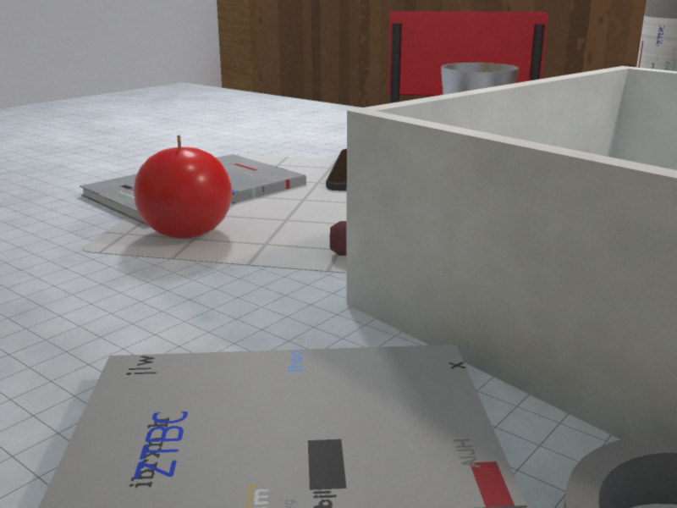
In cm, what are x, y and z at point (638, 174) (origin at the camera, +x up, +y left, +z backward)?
(3.1, -11.7, -28.0)

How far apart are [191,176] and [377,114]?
0.599ft

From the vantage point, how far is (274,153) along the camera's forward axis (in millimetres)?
812

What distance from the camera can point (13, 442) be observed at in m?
0.315

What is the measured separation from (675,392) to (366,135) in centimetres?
20.0

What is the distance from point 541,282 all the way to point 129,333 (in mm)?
230

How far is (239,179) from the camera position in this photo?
0.677 metres

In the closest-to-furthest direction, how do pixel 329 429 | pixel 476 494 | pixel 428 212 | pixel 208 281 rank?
pixel 476 494 < pixel 329 429 < pixel 428 212 < pixel 208 281

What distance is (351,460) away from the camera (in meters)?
0.281

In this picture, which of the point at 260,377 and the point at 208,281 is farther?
the point at 208,281

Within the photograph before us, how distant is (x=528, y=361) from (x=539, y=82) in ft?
0.769

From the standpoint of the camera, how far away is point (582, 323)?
0.316m

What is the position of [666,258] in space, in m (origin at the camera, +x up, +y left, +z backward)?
(-0.002, -0.128, -0.279)

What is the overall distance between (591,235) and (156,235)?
1.176 feet

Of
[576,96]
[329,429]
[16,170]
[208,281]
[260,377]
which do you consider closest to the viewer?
[329,429]

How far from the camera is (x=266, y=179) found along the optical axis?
2.220 ft

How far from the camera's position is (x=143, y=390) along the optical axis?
12.88 inches

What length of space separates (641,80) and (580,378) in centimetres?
33.2

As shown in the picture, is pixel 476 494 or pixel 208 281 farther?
pixel 208 281

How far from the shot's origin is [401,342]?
15.73 inches

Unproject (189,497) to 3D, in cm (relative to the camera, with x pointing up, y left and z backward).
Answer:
(-8.9, 5.5, -26.1)

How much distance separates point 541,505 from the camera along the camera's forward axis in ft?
0.912

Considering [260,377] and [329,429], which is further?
[260,377]
